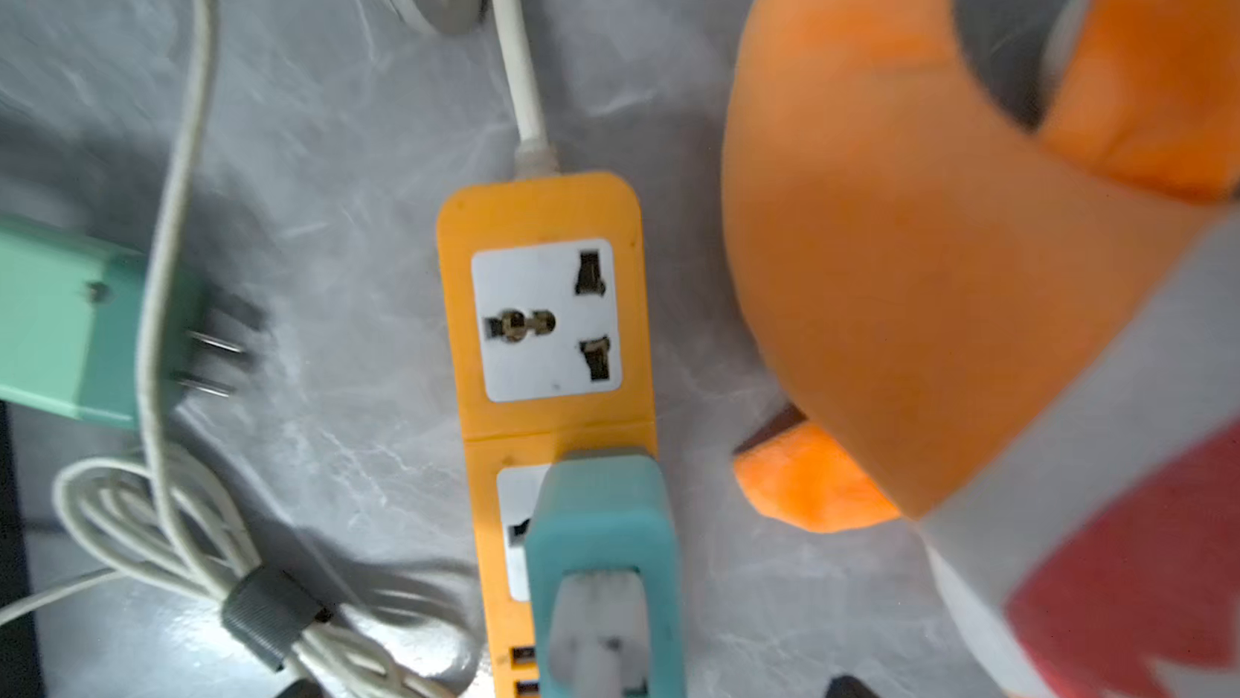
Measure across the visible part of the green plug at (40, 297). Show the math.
Real size ≈ 4.1 cm
Opposite edges: (17, 403), (55, 229)
Size in the image = √((55 − 17)² + (403 − 229)²) = 178 px
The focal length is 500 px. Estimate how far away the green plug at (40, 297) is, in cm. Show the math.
Distance = focal length × real size ÷ size in the image = 500 × 4.1 ÷ 178 = 11.5 cm
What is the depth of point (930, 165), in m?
0.10
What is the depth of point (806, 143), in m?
0.10
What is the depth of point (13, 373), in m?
0.12
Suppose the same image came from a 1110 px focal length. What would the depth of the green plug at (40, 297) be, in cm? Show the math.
Distance = focal length × real size ÷ size in the image = 1110 × 4.1 ÷ 178 = 25.6 cm
